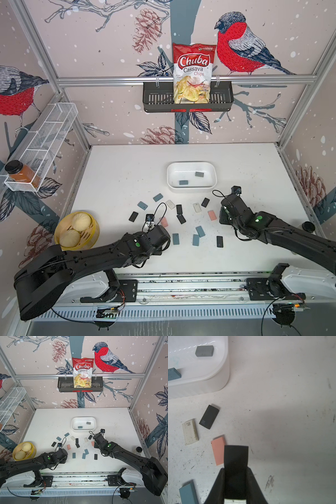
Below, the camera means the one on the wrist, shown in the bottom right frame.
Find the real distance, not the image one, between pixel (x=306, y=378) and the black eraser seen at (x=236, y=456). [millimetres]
209 millimetres
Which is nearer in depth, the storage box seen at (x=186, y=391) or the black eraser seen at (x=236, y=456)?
the black eraser
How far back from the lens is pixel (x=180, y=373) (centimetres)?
21.7 centimetres
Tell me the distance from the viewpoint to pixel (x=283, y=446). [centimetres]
18.7 centimetres
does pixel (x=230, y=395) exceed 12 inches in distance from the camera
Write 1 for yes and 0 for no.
0
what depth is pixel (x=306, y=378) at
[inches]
8.6 inches
